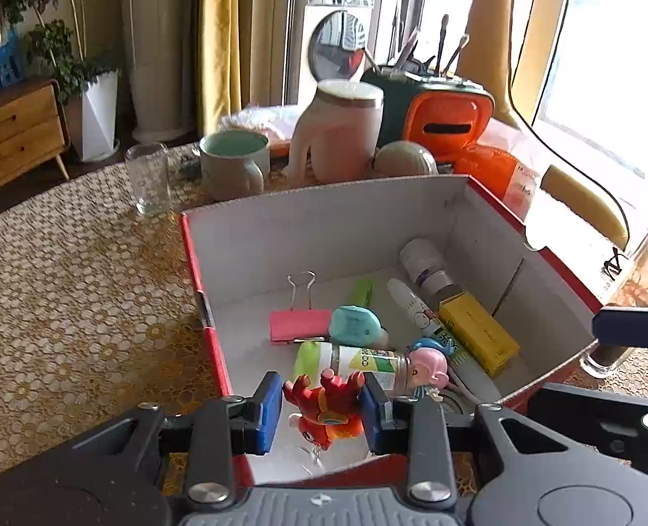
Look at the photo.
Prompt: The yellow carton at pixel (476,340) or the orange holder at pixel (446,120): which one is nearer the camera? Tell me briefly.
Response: The yellow carton, by the look of it.

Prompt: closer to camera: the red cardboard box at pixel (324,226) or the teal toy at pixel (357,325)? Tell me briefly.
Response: Should be the teal toy.

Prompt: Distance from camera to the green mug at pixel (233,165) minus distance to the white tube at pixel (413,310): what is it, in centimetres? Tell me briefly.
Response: Roughly 10.2 cm farther from the camera.

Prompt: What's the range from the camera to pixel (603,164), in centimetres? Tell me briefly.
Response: Its depth is about 185.3 cm.

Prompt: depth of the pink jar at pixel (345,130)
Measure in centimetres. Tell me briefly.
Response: I'd estimate 44.8 cm.

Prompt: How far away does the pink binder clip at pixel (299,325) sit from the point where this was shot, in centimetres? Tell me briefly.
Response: It's roughly 29.3 cm from the lens.

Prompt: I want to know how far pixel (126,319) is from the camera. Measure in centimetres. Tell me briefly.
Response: About 32.1 cm.

